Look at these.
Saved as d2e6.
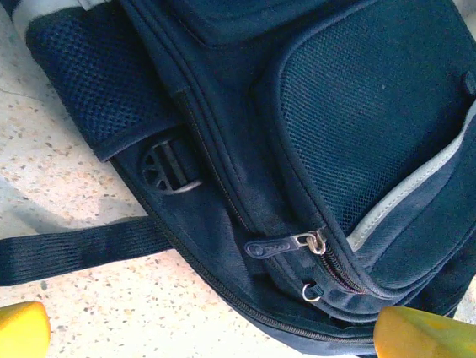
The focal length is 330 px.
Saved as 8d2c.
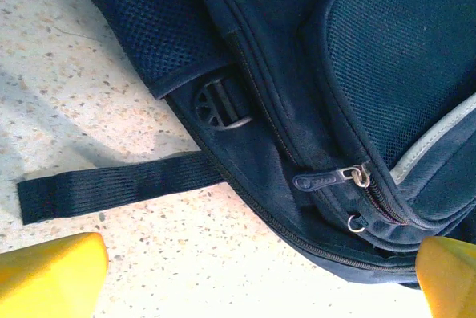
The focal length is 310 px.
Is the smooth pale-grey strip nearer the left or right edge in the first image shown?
right
